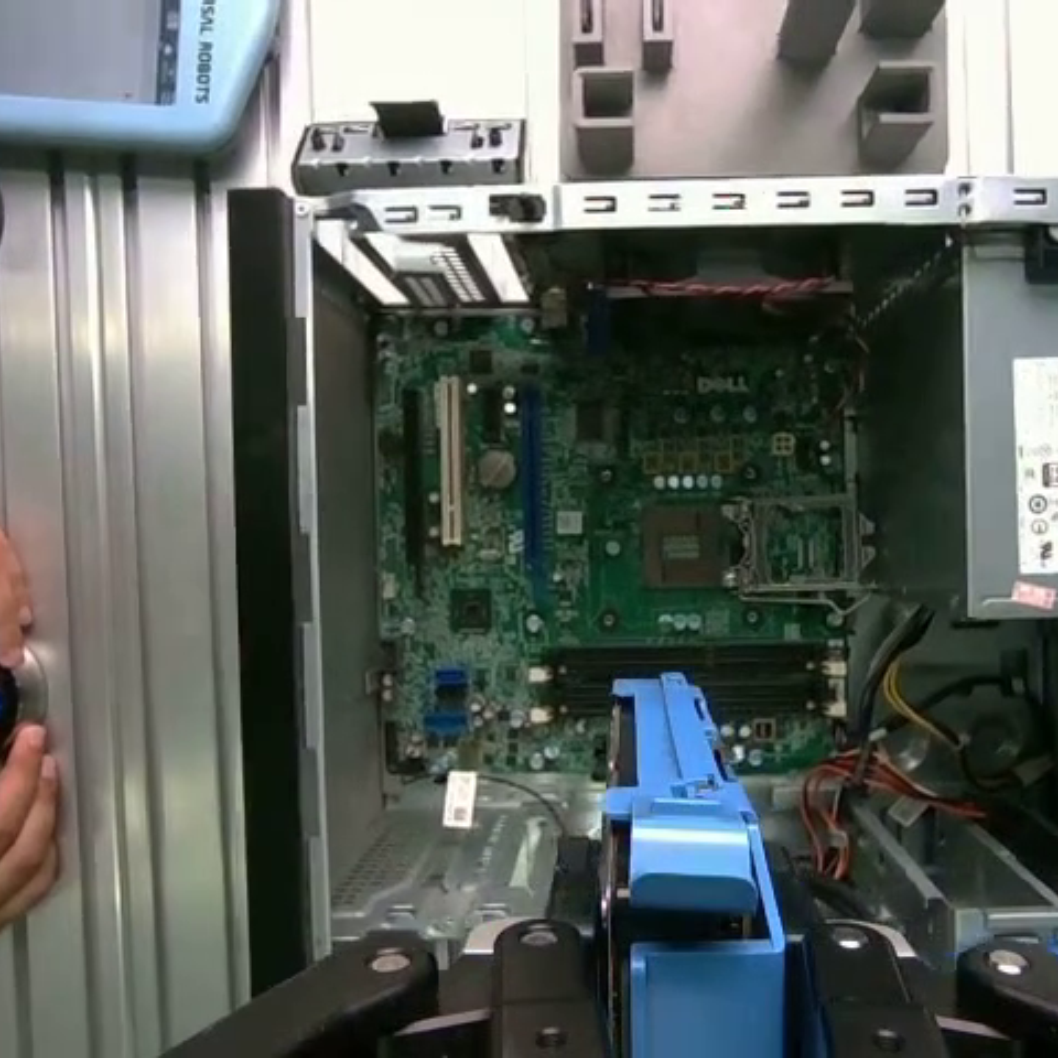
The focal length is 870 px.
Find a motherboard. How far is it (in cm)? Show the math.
Position in the image: (611, 512)
Endpoints: (380, 550), (861, 540)
Size in pixels = √((861 - 380)² + (550 - 540)²) = 481 px
Real size ≈ 24.6 cm
Distance = focal length × real size / size in pixels = 870 × 24.6 / 481 = 44.5 cm
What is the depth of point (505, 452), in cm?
44.9
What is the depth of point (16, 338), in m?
0.472
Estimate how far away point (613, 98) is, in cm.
43.8
